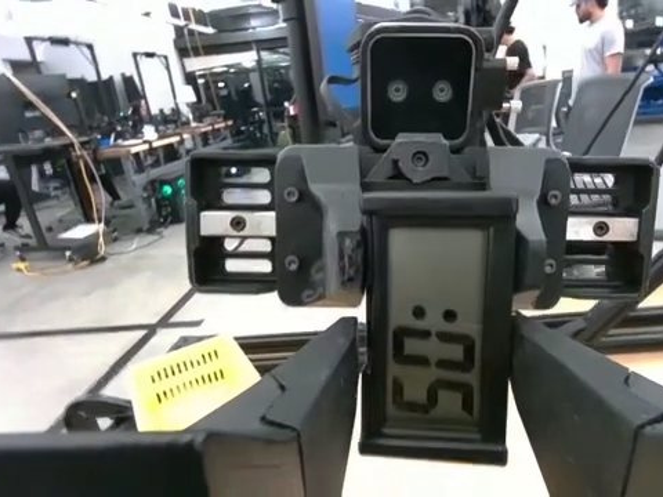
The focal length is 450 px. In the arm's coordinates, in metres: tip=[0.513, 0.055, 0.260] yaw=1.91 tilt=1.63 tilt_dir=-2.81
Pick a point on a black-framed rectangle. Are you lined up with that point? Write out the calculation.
Black-framed rectangle: pixel (433, 338)
Spot straight below the gripper: (428, 331)
Offset right in the picture ≈ 0.001 m
Offset up in the picture ≈ -0.007 m
Picture right, in the arm's axes = (cos(yaw), sin(yaw)) = (cos(1.91), sin(1.91)) = (-0.333, 0.943)
Picture up, in the arm's axes = (-sin(yaw), cos(yaw)) = (-0.943, -0.333)
Move = offset right * picture right + offset up * picture up = 0.001 * (-0.333, 0.943) + (-0.007) * (-0.943, -0.333) = (0.006, 0.003) m
Goal = tip + move = (0.513, 0.055) + (0.006, 0.003) = (0.519, 0.058) m
Length of the move = sqrt(0.006^2 + 0.003^2) = 0.007 m
Lined up (within 0.02 m)? 0.007 < 0.02, so yes
